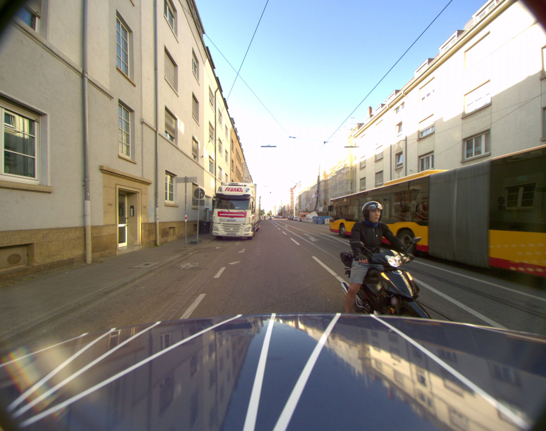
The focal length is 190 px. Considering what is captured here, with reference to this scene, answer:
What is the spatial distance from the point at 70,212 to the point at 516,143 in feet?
69.2

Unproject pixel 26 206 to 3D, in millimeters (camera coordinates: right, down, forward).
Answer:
(-5449, -238, 4223)

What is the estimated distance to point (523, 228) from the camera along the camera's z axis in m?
3.90

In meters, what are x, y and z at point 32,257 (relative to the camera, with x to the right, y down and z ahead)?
(-5.42, 0.90, 4.30)

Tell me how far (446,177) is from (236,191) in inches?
376

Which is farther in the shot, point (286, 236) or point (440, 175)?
point (286, 236)

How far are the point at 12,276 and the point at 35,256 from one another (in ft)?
1.58

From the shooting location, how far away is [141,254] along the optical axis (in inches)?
305

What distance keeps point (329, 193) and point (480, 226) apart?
1366 inches

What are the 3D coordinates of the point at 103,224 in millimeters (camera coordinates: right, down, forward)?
(-5531, 230, 6227)

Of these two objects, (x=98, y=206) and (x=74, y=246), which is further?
(x=98, y=206)

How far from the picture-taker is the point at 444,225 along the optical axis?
234 inches

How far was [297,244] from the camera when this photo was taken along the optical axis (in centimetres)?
1074

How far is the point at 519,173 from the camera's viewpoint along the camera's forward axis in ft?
13.0

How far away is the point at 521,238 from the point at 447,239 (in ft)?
5.14

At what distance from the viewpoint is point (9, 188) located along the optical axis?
4090 millimetres

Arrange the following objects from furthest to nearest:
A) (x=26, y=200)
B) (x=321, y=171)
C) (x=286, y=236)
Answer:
(x=321, y=171)
(x=286, y=236)
(x=26, y=200)

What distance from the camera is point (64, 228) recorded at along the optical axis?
198 inches

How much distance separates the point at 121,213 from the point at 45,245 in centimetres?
335

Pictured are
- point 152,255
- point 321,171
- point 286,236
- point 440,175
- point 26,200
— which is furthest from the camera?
point 321,171

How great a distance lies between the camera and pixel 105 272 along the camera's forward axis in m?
5.30

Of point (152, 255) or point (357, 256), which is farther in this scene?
point (152, 255)

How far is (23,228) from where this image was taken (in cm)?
419
